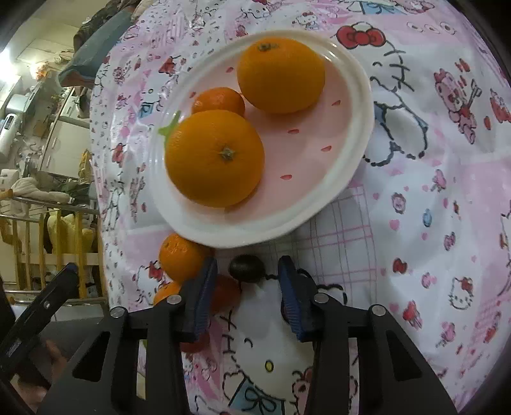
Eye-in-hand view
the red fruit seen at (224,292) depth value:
0.13 meters.
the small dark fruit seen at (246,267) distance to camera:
0.12 meters.
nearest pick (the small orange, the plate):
The plate.
